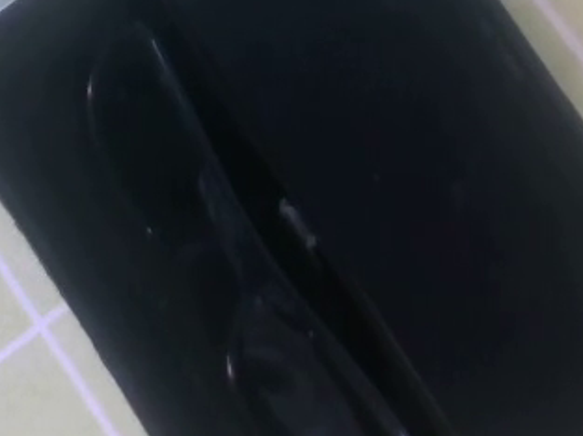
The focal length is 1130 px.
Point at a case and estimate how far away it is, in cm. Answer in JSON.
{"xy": [440, 190], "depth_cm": 23.9}
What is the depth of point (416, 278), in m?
0.24
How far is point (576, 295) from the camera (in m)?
0.23
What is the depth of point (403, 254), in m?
0.24
